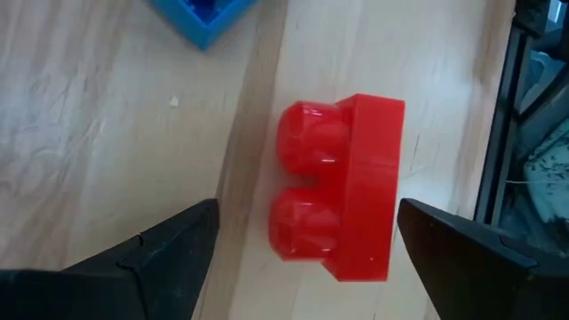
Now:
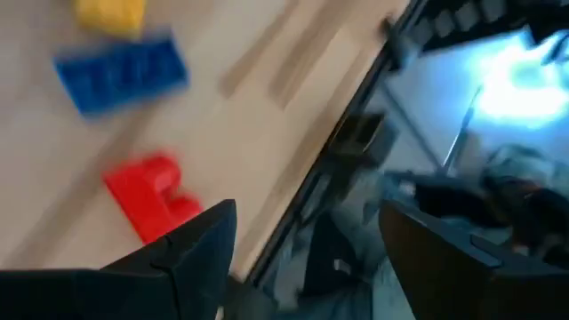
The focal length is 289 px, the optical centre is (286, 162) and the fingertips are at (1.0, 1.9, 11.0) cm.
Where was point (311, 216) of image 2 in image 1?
[531, 104]
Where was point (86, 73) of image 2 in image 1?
out of view
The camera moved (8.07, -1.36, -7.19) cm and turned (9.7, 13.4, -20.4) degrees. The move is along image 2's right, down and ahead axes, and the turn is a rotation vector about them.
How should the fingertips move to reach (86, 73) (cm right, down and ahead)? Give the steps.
In image 1: out of view, so can't triangulate
Depth by eye ≈ 15.5 cm
Right of the camera ≈ -10.9 cm
Down from the camera ≈ -4.9 cm
Offset = (right, down, depth) − fingertips = (-10.9, -4.9, 15.5) − (1.0, 1.9, 11.0) = (-11.9, -6.8, 4.5) cm
Would the fingertips close on that exact spot? no
